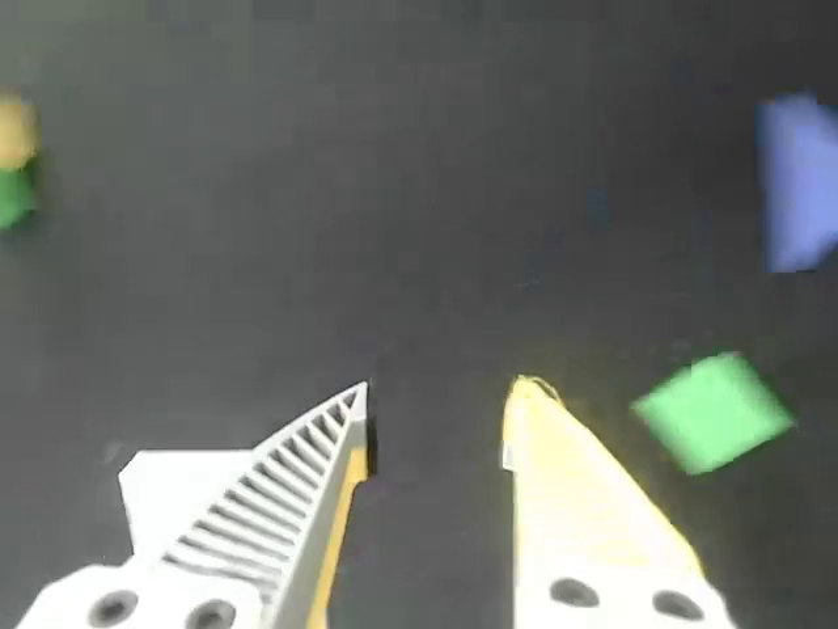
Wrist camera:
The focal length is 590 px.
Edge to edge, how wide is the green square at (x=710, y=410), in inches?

roughly 1.8 inches

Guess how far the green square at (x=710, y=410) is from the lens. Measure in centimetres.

Approximately 23.7 centimetres.

